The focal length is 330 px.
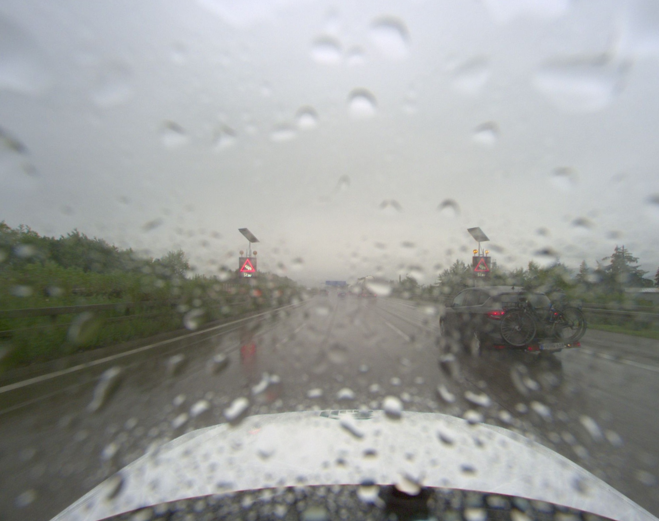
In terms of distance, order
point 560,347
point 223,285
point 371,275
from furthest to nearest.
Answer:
1. point 371,275
2. point 223,285
3. point 560,347

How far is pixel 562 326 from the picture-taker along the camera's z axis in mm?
5657

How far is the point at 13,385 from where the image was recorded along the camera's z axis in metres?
6.30

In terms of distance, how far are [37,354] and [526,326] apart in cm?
989

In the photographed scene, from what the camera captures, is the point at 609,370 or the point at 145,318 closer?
the point at 609,370

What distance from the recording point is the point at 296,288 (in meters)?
49.9

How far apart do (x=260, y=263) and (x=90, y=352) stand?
63.8 feet

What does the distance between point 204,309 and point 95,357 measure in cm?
660

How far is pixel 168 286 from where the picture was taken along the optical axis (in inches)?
533

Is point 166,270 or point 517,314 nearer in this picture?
point 517,314

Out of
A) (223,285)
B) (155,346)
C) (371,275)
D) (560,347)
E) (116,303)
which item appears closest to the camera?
(560,347)

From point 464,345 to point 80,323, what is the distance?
378 inches

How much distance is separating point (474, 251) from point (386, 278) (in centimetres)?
5324

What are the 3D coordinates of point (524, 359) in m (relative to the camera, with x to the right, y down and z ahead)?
(3.64, 1.81, 5.79)

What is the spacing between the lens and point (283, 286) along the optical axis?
130 feet

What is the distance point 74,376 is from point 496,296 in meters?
9.57

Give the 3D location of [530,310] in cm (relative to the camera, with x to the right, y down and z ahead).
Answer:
(349, 87, 543)

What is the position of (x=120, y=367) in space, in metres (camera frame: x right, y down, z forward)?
(-6.03, 3.09, 9.46)

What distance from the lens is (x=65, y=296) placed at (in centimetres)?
966

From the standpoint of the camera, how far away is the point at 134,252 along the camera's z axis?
4869 centimetres

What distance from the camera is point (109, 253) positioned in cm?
4354

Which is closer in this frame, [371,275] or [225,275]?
[225,275]

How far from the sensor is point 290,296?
3957cm
